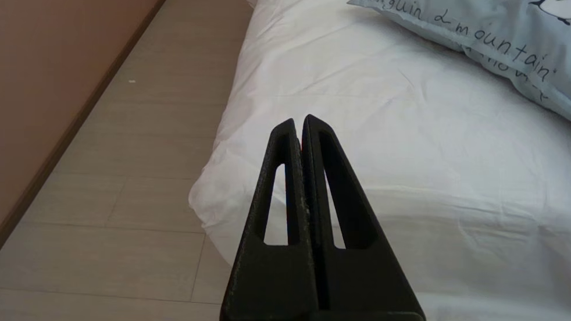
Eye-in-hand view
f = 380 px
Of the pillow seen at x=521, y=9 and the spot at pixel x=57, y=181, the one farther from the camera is the spot at pixel x=57, y=181.
